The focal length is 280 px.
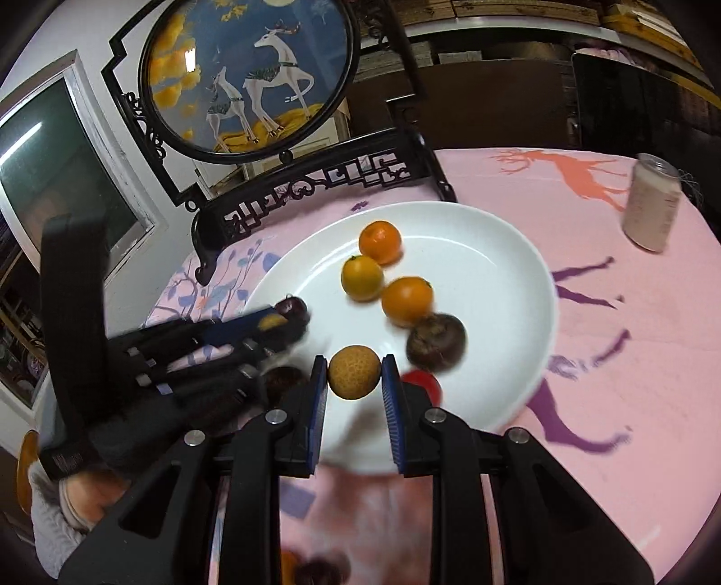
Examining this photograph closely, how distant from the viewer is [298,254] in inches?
11.39

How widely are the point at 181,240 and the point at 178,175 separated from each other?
31.6 centimetres

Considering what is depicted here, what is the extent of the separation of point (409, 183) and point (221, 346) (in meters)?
0.33

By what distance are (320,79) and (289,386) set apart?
0.34m

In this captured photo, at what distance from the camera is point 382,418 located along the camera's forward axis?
16.5 centimetres

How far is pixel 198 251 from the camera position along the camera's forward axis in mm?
386

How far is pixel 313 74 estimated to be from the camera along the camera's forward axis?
0.26m

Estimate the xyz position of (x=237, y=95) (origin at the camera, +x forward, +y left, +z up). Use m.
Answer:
(0.266, 0.154, 0.257)

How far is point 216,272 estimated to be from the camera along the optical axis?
1.317 feet

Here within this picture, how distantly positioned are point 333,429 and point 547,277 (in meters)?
0.18

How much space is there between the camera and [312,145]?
3.474 ft

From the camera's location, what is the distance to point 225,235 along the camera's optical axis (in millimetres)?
422

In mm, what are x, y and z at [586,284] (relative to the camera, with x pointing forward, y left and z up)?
(174, -193, 8)

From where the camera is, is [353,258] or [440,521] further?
[353,258]

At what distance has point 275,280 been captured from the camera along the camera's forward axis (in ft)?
0.90

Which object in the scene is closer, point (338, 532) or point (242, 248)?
point (338, 532)

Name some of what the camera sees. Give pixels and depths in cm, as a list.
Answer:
- tan rough-skinned round fruit [354,371]: 11.1 cm
- round deer painting [253,72]: 24.8 cm

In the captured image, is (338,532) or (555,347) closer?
(338,532)
